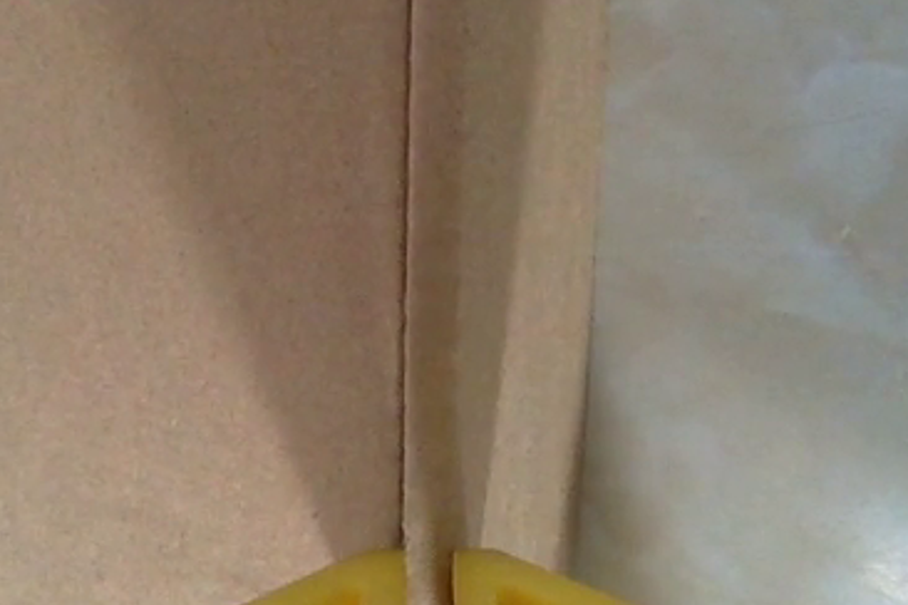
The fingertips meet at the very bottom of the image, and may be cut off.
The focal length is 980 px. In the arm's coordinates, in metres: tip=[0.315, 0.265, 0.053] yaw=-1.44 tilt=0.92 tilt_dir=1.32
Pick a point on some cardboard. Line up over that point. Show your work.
Cardboard: pixel (120, 48)
Going straight down, the gripper lands at: (701, 483)
Offset right in the image ≈ -0.028 m
Offset up in the image ≈ 0.052 m
Image right, in the arm's axes = (cos(yaw), sin(yaw)) = (cos(-1.44), sin(-1.44)) = (0.130, -0.991)
Image up, in the arm's axes = (-sin(yaw), cos(yaw)) = (0.991, 0.130)
Move = offset right × image right + offset up × image up = -0.028 × (0.130, -0.991) + 0.052 × (0.991, 0.130) = (0.048, 0.035) m
Target = tip + move = (0.315, 0.265) + (0.048, 0.035) = (0.363, 0.300) m
Length of the move = √(0.048² + 0.035²) = 0.059 m
Lined up already (within 0.02 m)? 0.059 ≥ 0.02, so no
